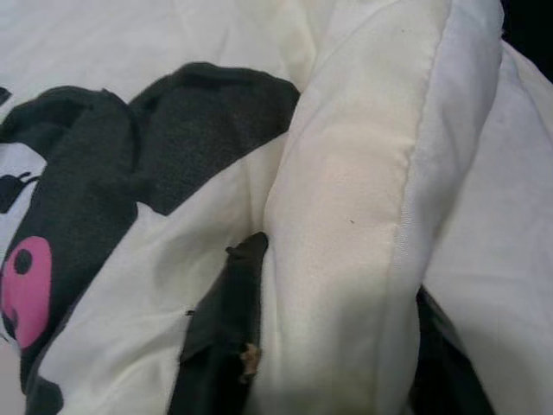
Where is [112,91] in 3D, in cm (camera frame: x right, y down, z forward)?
(-6.0, -4.2, 13.1)

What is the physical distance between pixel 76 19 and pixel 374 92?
0.153 metres

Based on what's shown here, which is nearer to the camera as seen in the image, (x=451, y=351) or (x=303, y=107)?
(x=451, y=351)

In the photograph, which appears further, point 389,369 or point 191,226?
point 191,226

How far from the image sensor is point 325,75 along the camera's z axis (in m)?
0.098

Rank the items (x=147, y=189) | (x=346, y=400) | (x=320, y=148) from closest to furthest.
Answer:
(x=346, y=400), (x=320, y=148), (x=147, y=189)

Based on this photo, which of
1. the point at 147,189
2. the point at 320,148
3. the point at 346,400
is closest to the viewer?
the point at 346,400

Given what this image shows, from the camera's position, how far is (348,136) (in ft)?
0.263

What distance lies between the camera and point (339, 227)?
2.77 inches

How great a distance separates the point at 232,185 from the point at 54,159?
6.7cm

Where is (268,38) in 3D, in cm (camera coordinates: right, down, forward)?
(-0.2, -6.5, 13.8)

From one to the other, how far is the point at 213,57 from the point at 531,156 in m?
0.117

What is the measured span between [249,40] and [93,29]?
7.5 cm

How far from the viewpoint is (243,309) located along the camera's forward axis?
0.070m

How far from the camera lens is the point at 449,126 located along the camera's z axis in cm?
8.5

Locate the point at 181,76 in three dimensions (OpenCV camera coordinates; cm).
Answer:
(-3.3, -4.5, 12.3)

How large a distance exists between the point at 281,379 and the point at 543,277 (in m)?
0.082

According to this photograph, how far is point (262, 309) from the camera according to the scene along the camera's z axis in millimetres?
70

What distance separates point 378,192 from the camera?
0.239ft

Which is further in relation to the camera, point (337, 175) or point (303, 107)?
point (303, 107)

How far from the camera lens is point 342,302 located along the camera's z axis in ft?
0.211

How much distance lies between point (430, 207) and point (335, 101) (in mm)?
34

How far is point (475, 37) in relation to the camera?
9.5cm
